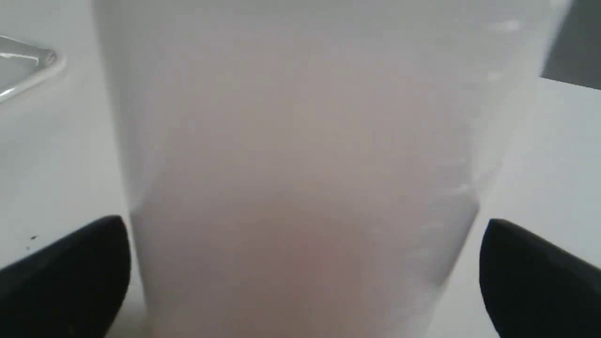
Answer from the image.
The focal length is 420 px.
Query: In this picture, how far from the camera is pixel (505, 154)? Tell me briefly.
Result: 0.263m from the camera.
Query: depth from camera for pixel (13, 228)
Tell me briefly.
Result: Depth: 0.184m.
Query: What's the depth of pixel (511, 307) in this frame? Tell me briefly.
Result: Roughly 0.095m.
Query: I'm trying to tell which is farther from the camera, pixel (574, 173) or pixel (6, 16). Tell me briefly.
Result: Pixel (6, 16).
